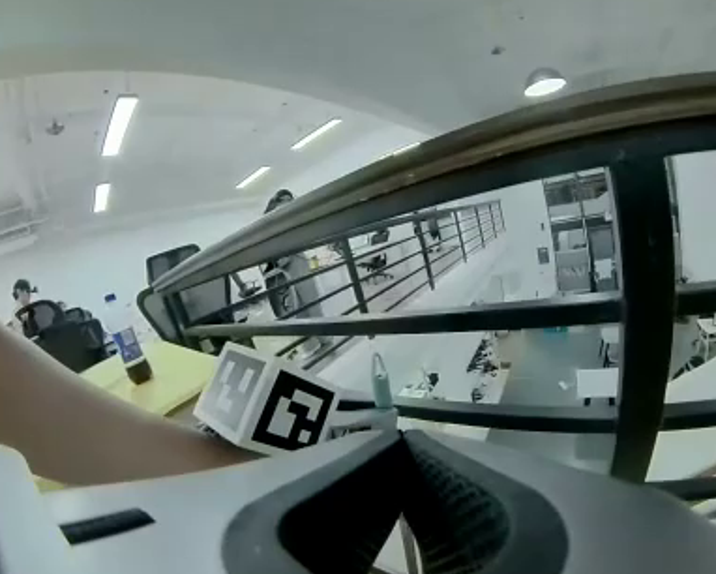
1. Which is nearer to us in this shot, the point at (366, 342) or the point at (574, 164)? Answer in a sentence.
Between the point at (366, 342) and the point at (574, 164), the lens is nearest to the point at (574, 164).
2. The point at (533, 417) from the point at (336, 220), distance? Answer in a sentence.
Taking depth into account, the point at (533, 417) and the point at (336, 220) are 43 cm apart.
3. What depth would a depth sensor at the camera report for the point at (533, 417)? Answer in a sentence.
The camera depth at the point at (533, 417) is 35 cm.
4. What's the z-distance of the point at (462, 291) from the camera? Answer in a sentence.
The depth of the point at (462, 291) is 336 cm.
